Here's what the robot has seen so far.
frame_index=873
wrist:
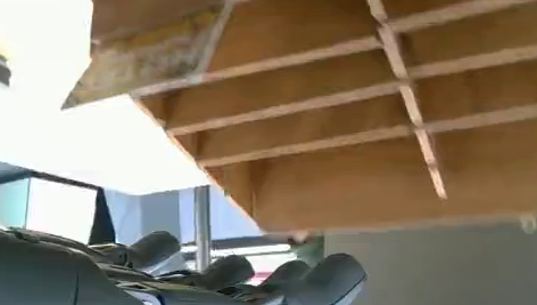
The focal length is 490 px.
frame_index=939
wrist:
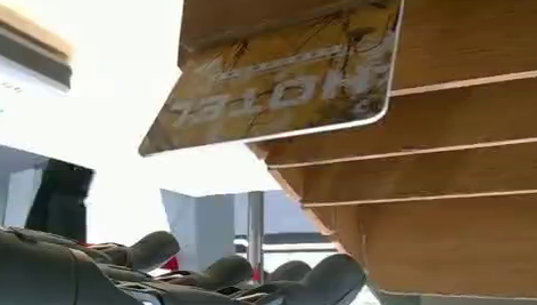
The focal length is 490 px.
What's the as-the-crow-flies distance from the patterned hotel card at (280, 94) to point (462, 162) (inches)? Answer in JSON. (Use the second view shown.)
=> {"answer_in": 3.4}
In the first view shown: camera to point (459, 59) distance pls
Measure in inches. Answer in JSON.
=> {"answer_in": 6.6}
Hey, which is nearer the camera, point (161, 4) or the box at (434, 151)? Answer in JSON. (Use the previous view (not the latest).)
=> {"answer": "point (161, 4)"}
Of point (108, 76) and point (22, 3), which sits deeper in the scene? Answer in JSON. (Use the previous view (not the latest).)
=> {"answer": "point (22, 3)"}
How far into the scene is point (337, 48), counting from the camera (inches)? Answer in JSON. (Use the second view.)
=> {"answer_in": 3.9}
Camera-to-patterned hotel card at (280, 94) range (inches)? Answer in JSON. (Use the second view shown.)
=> {"answer_in": 3.8}
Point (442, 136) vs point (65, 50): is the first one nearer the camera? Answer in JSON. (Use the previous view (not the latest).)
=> {"answer": true}
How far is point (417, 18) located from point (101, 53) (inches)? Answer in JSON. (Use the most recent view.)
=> {"answer_in": 9.2}
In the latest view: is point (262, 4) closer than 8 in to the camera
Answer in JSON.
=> {"answer": true}
